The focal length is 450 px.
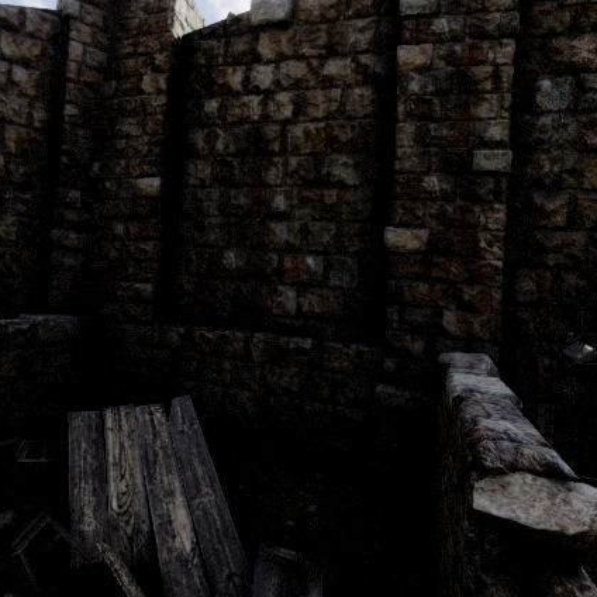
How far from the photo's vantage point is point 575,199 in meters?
5.77

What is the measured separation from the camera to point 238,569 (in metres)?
4.07

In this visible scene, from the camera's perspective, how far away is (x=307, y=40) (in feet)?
21.2

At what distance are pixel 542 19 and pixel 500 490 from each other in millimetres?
5982

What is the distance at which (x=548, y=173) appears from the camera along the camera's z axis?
5824 mm

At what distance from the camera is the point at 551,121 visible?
229 inches

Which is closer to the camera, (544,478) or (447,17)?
(544,478)

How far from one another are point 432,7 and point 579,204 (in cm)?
300

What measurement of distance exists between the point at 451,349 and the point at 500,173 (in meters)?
2.17

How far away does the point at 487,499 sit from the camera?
7.42 ft

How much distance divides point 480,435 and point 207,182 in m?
5.50

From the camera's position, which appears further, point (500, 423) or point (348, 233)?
point (348, 233)

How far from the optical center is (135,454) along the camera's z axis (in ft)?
15.7

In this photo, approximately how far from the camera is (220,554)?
4.14 metres

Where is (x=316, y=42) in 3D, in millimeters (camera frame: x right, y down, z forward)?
(232, -3729, 6423)

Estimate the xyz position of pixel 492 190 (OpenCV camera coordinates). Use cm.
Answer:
(226, -130, 566)

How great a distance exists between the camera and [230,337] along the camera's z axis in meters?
6.57

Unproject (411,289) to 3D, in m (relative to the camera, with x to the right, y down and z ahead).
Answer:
(1.37, -0.13, 5.88)

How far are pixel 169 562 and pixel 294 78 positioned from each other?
20.3 ft

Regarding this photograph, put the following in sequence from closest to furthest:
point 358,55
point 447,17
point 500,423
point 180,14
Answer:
point 500,423, point 447,17, point 358,55, point 180,14

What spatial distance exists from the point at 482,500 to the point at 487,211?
418cm

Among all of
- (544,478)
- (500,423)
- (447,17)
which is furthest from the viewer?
(447,17)

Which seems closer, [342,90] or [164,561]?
[164,561]
